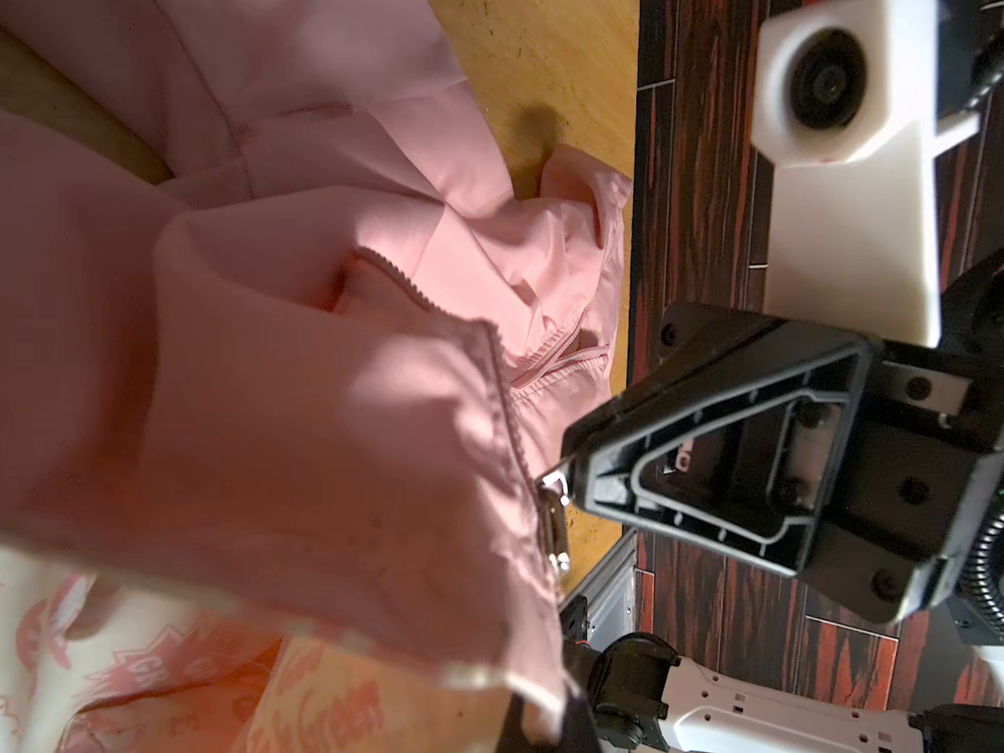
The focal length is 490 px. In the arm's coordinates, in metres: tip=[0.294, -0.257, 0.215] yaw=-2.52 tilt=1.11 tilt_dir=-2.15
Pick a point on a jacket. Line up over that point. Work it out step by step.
Jacket: pixel (543, 719)
Where the gripper would land: (119, 562)
Gap right in the image ≈ -0.014 m (measured parallel to the ground, though from here the point appears right of the landing spot)
Gap up in the image ≈ 0.011 m (measured parallel to the ground, though from here the point appears below the landing spot)
Image right, in the arm's axes = (cos(yaw), sin(yaw)) = (cos(-2.52), sin(-2.52)) = (-0.813, -0.582)
Image up, in the arm's axes = (-sin(yaw), cos(yaw)) = (0.582, -0.813)
Move = gap right × image right + gap up × image up = -0.014 × (-0.813, -0.582) + 0.011 × (0.582, -0.813) = (0.018, -0.001) m
Target = tip + move = (0.294, -0.257) + (0.018, -0.001) = (0.312, -0.258) m
Length of the move = √(0.018² + (-0.001)²) = 0.018 m
Lined up before the move (within 0.02 m)? 0.018 < 0.02, so yes
